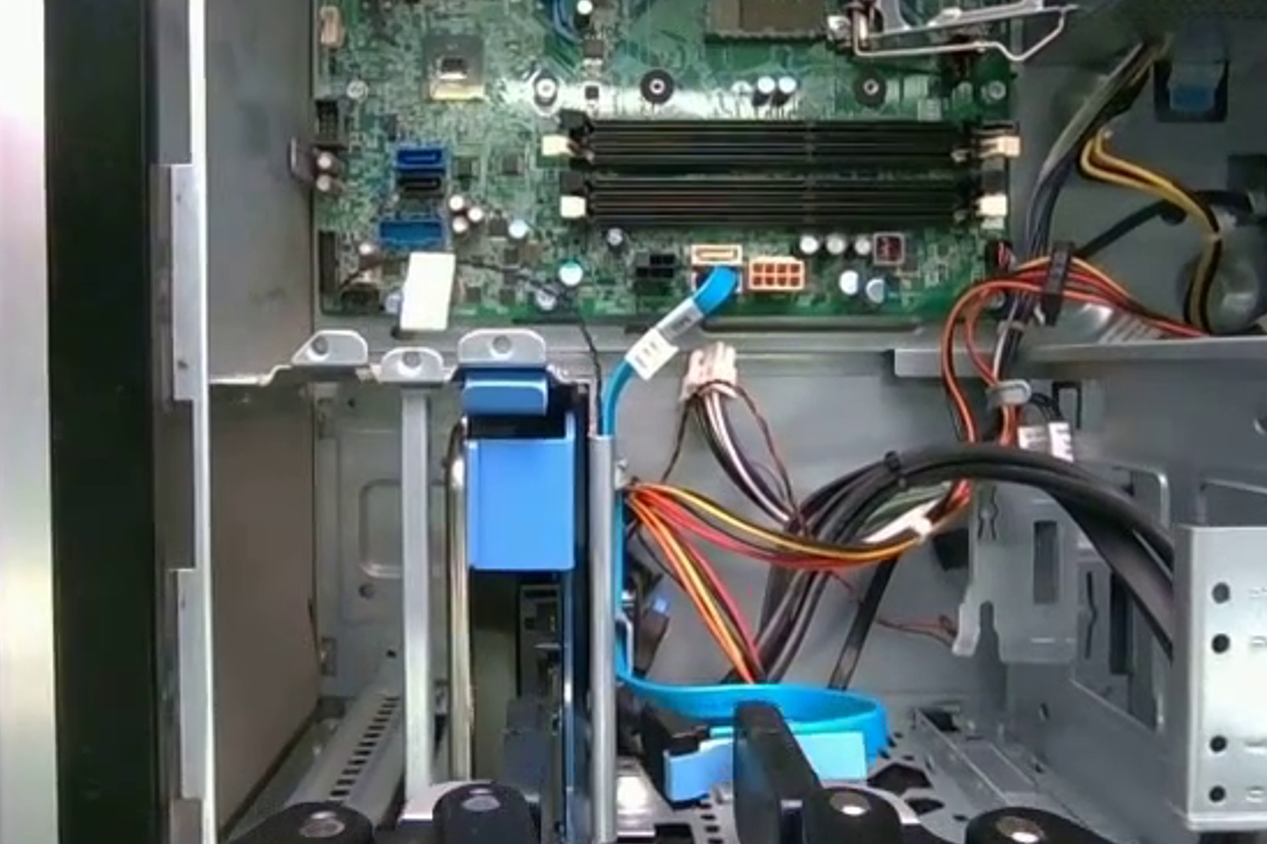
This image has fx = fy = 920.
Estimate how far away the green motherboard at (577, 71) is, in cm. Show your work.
True span ≈ 24.3 cm
Opposite edges: (317, 71), (1009, 71)
Span in the image = 1009 - 317 = 692 px
Distance = focal length × true span / span in the image = 920 × 24.3 / 692 = 32.3 cm
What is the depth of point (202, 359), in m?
0.173
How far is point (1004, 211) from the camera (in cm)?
30.1
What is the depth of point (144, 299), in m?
0.166
